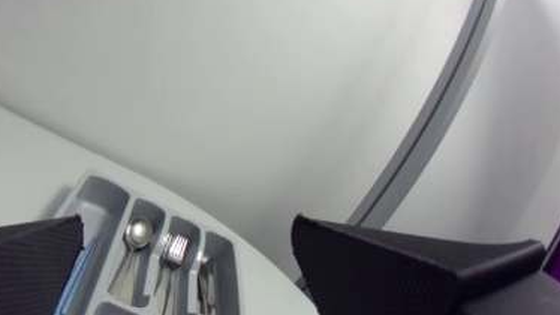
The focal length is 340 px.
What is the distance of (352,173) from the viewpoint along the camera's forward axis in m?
0.920

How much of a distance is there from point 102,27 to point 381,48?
643mm

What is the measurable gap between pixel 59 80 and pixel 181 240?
1.371 feet

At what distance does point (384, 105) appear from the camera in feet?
2.841

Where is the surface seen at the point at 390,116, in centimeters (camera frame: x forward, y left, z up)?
(88.6, -30.2, 10.5)

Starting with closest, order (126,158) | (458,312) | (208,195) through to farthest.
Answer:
1. (458,312)
2. (126,158)
3. (208,195)

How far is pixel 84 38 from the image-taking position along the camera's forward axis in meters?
0.566

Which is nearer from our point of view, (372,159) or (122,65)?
(122,65)

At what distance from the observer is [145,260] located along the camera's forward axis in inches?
18.04

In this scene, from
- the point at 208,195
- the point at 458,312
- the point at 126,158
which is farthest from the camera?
the point at 208,195

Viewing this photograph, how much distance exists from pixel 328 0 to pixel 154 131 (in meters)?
0.486

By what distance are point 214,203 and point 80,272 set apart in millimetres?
474

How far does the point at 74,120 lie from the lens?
2.057 ft

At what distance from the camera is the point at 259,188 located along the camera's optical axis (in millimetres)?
845

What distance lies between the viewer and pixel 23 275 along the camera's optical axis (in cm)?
5.7

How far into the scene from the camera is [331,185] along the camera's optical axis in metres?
0.914

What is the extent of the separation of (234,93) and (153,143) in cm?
20.9

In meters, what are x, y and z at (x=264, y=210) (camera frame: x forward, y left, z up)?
(0.881, 0.038, -0.138)

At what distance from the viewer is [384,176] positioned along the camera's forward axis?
66.9 centimetres

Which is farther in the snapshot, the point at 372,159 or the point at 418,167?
the point at 372,159

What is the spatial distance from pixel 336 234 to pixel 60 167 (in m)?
0.595

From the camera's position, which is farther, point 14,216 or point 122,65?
point 122,65

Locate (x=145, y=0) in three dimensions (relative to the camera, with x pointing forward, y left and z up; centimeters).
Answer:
(57.9, 25.0, 30.9)
